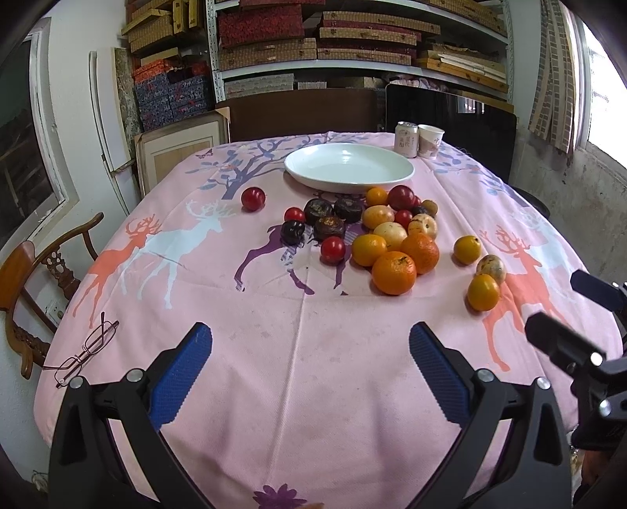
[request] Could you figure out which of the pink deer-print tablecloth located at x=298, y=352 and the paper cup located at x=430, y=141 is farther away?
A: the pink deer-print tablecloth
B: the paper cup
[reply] B: the paper cup
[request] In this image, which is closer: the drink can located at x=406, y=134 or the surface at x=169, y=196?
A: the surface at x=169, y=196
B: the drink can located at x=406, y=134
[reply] A: the surface at x=169, y=196
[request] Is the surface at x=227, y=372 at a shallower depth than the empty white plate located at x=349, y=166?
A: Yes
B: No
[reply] A: Yes
